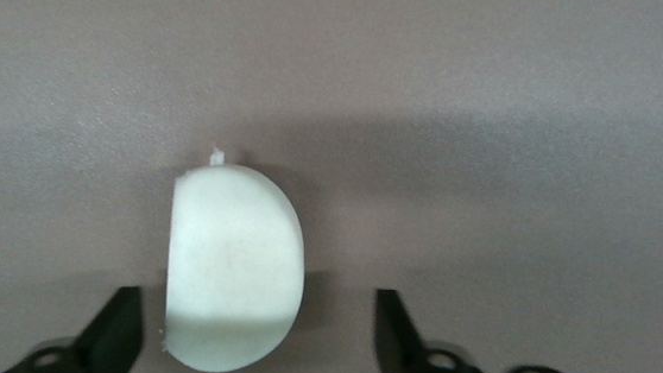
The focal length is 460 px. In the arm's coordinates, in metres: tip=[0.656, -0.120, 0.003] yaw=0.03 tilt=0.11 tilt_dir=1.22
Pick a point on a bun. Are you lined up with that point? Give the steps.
Bun: at (234, 266)
Going straight down, the gripper lands at: (257, 321)
Gap right in the picture: about -0.006 m
Gap up in the picture: about 0.026 m
Picture right, in the arm's axes = (cos(yaw), sin(yaw)) = (cos(0.03), sin(0.03)) = (1.000, 0.030)
Picture up, in the arm's axes = (-sin(yaw), cos(yaw)) = (-0.030, 1.000)
Move = gap right * picture right + gap up * picture up = -0.006 * (1.000, 0.030) + 0.026 * (-0.030, 1.000) = (-0.007, 0.026) m
Goal = tip + move = (0.656, -0.120) + (-0.007, 0.026) = (0.649, -0.094) m
Distance to move = sqrt((-0.007)^2 + 0.026^2) = 0.027 m
Lined up (within 0.02 m)? 0.027 >= 0.02, so no
